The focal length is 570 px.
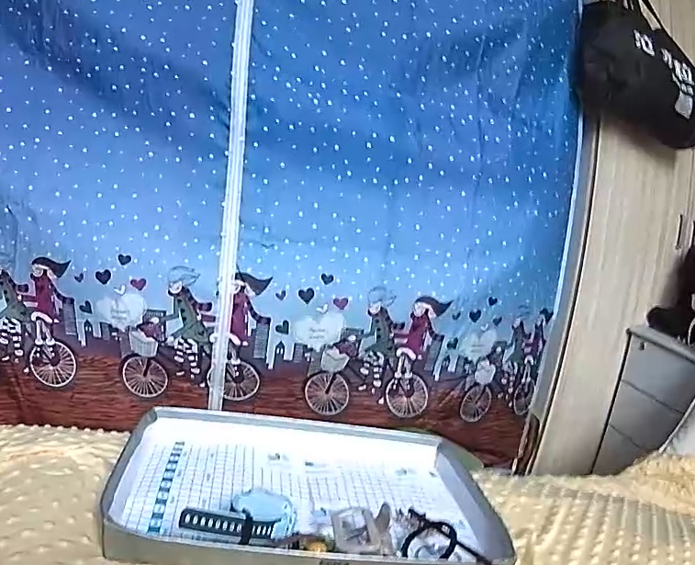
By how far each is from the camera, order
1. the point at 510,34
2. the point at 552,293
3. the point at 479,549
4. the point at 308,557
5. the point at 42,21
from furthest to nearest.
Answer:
the point at 552,293, the point at 510,34, the point at 42,21, the point at 479,549, the point at 308,557

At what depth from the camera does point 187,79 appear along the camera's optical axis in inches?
39.15

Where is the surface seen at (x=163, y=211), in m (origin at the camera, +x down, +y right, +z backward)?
(-0.142, -0.331, -1.015)

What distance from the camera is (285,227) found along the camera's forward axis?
3.513 feet

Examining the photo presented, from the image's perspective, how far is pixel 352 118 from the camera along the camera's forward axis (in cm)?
107.3

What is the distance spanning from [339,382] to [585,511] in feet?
2.083

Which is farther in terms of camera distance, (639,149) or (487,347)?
(639,149)

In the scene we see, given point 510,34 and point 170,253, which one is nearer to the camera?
point 170,253

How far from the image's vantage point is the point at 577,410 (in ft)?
4.626

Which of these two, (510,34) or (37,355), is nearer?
(37,355)

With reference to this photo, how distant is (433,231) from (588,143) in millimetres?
538

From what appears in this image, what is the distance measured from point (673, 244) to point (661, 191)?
0.480 ft

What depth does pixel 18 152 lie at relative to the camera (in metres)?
0.941

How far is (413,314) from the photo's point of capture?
1.141 meters

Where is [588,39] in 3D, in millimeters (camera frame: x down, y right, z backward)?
(-603, 582, -1164)

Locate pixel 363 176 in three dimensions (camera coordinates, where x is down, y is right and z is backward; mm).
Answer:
(-207, 36, -1094)

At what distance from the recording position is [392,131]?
109.7cm

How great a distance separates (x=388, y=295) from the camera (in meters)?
1.123

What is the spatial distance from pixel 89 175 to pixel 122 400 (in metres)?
0.459

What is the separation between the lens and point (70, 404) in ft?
3.388

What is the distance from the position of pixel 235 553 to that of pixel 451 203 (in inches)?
35.44

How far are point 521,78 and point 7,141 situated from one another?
106.1 centimetres

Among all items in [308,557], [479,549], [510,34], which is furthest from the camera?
[510,34]
